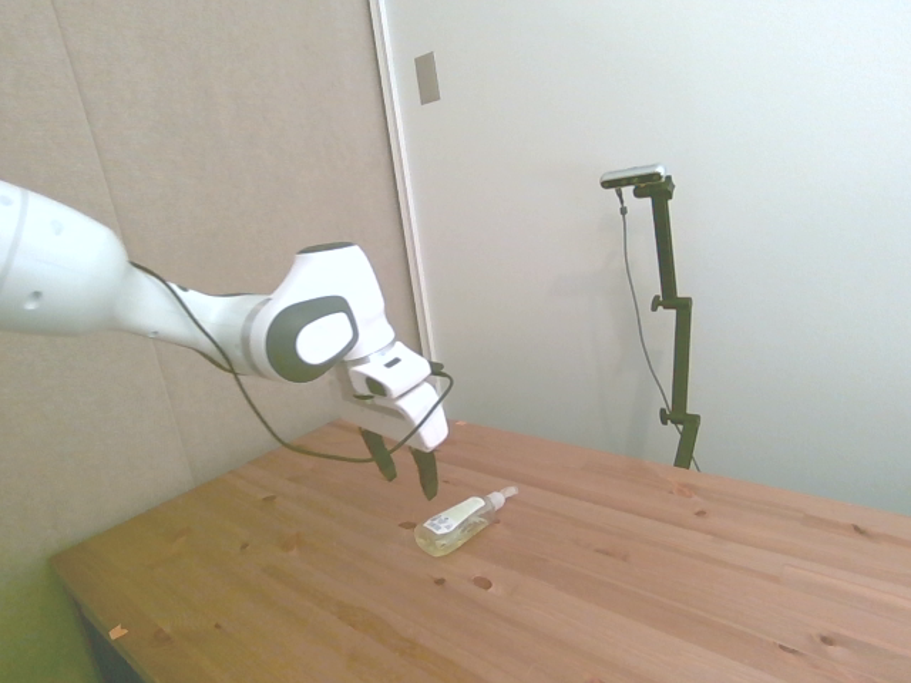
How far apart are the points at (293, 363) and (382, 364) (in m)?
0.117
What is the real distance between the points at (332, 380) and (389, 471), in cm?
15.6
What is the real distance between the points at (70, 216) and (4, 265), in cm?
6.0
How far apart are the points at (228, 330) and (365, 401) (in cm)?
19.6
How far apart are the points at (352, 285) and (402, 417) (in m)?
0.169
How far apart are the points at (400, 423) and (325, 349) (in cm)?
14.6
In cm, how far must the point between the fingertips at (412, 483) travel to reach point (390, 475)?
4.0
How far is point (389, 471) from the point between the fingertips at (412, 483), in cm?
4.2
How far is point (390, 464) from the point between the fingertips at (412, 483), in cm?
4.4
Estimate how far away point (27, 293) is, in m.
0.402
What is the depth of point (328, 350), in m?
0.596
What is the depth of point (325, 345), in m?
0.593
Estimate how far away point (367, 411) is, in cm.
73.3
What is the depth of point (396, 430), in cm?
69.9
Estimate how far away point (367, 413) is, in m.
0.734
